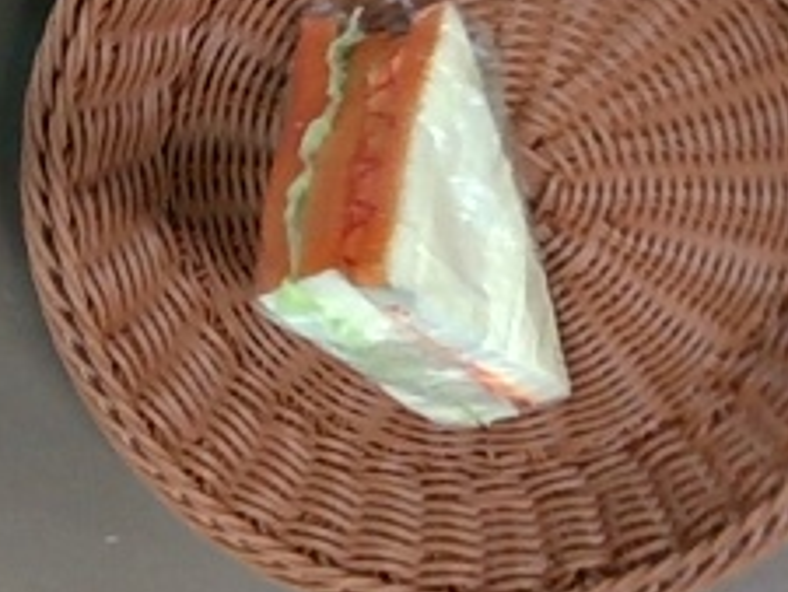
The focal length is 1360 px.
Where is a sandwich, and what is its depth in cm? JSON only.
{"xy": [397, 239], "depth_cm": 34.4}
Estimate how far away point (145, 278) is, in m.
0.454
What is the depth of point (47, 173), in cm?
41.6
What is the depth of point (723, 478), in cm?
45.1
